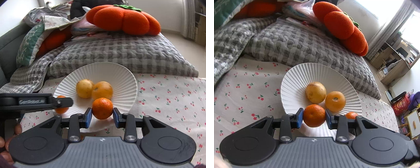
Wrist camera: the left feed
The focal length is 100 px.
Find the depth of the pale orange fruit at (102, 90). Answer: Roughly 20.3 cm
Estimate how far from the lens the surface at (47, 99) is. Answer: Roughly 11.1 cm
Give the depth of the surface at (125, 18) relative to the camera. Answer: Roughly 28.0 cm
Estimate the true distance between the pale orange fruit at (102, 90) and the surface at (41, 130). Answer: Roughly 15.6 cm
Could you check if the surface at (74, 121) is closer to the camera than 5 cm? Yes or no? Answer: No
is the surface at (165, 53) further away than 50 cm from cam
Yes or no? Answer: No
